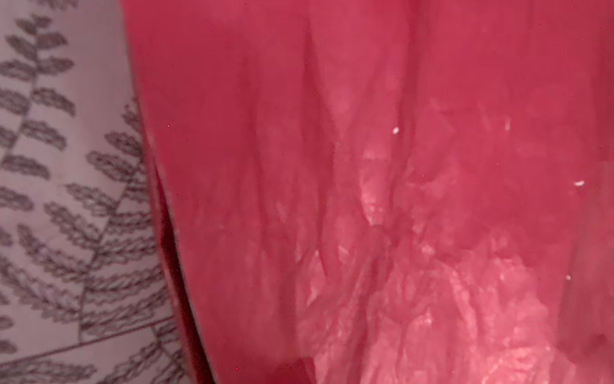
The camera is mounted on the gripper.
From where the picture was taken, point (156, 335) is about 8 centimetres away.
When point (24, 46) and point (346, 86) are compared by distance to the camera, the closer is point (24, 46).
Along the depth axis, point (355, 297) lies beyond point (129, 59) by 3 centimetres.
